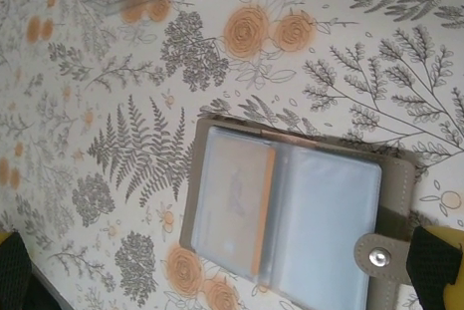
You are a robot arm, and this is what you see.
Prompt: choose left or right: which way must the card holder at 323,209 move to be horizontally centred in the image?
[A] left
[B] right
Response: [A]

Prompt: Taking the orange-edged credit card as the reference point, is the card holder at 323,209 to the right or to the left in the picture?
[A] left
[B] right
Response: [B]

